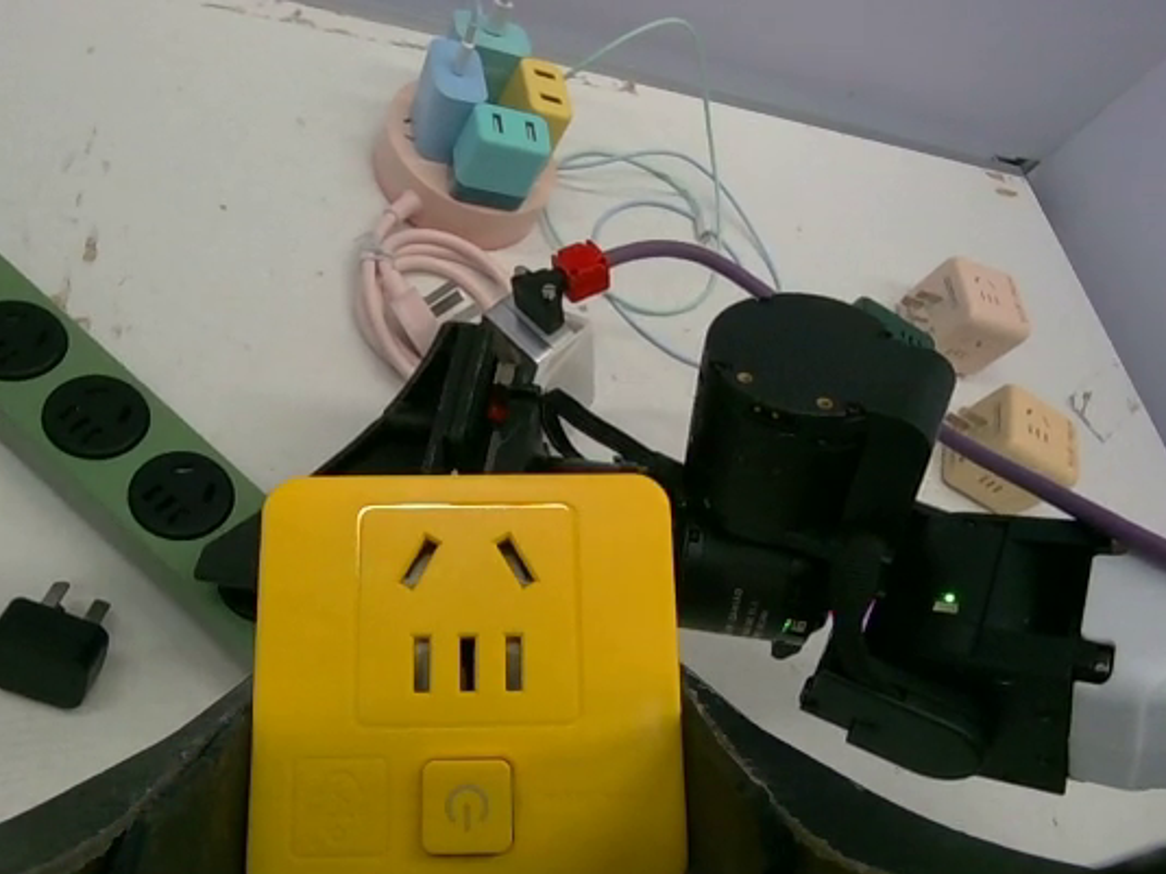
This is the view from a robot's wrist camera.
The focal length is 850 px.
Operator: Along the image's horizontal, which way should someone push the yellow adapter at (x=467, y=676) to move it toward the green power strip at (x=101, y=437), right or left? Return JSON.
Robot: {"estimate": "left"}
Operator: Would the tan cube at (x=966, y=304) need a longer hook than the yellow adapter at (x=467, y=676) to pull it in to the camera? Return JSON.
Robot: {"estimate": "yes"}
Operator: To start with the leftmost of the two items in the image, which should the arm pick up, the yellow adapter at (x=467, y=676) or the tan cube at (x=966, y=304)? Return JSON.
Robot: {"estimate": "the yellow adapter"}
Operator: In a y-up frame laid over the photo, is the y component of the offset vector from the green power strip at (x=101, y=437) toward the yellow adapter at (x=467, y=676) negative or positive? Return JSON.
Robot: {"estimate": "negative"}
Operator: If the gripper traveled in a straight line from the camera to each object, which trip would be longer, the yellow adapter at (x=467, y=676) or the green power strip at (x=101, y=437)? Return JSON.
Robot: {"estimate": "the green power strip"}
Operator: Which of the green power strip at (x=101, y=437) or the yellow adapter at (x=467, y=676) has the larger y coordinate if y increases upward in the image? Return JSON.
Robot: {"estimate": "the green power strip"}
